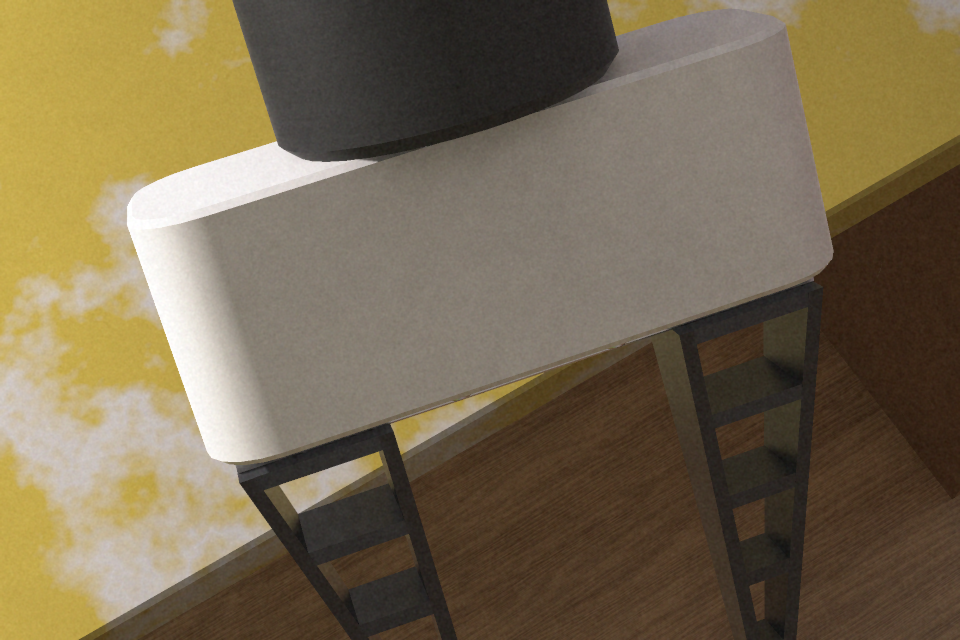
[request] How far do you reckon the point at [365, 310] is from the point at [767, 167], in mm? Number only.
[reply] 86
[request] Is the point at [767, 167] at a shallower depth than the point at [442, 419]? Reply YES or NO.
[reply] YES
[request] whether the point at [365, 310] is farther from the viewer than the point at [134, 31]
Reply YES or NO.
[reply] NO
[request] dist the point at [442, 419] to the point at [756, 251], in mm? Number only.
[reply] 275
